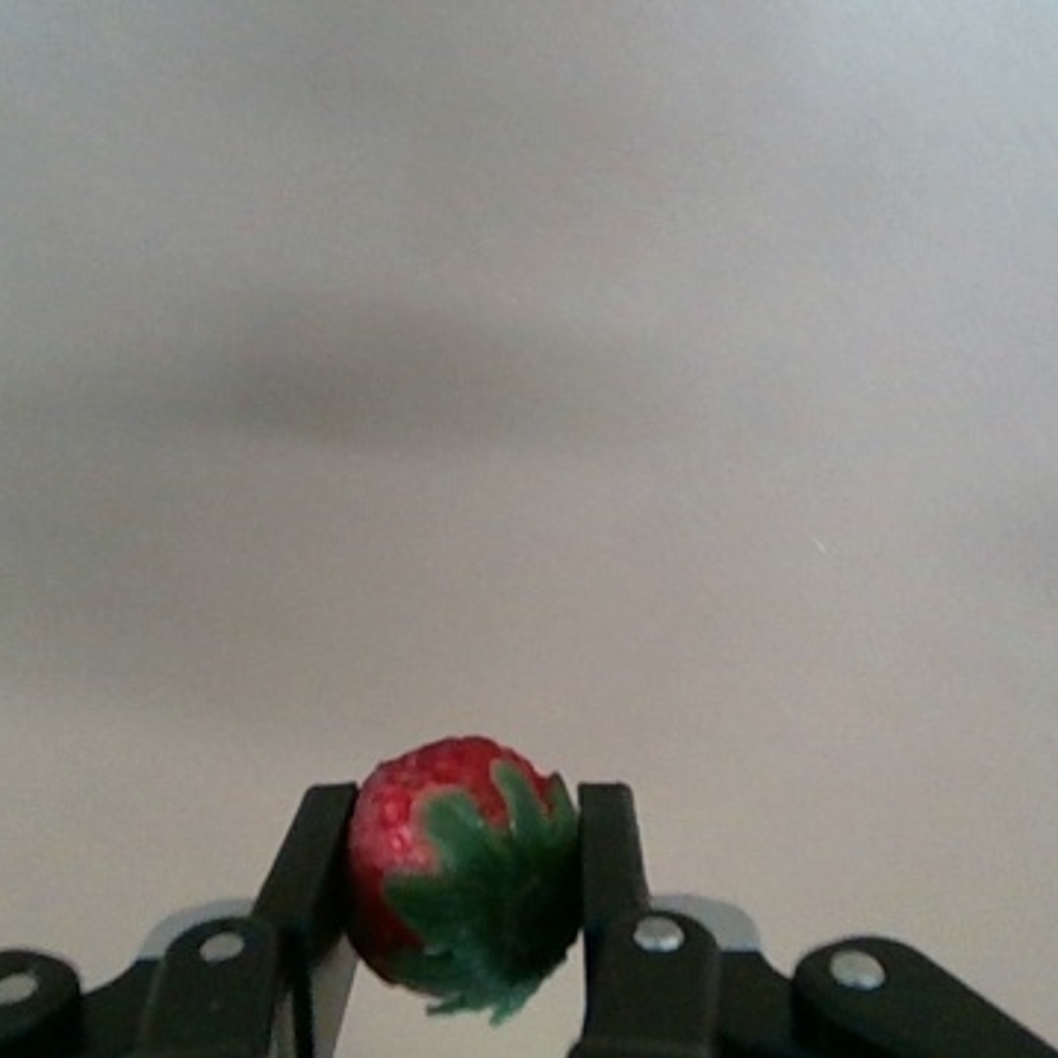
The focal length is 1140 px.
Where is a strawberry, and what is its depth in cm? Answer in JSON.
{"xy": [461, 838], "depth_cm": 13.7}
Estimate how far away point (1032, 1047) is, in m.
0.097
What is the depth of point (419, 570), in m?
0.368
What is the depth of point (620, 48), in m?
0.298
